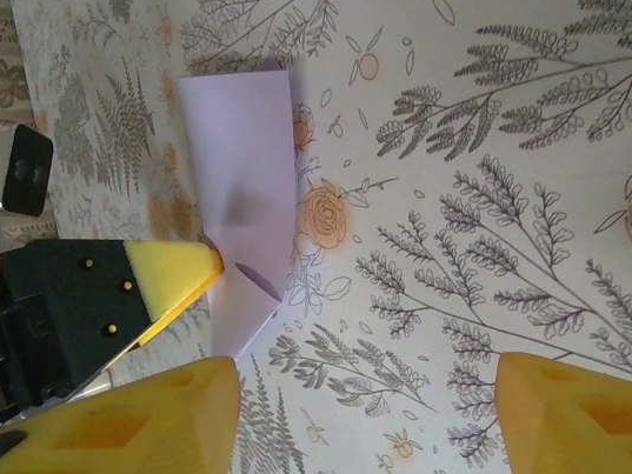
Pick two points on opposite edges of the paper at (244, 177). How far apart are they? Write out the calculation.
Real size: about 12.8 cm
Opposite edges: (232, 74), (263, 324)
Size in the image = sqrt((263 - 232)^2 + (324 - 74)^2) = 252 px
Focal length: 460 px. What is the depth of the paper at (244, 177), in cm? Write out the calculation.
Depth = focal length * real size / size in the image = 460 * 12.8 / 252 = 23.4 cm
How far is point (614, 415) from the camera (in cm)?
7.2
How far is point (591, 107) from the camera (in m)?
0.113
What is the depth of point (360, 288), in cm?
18.6
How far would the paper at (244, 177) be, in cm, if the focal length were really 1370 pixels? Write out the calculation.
Depth = focal length * real size / size in the image = 1370 * 12.8 / 252 = 69.6 cm
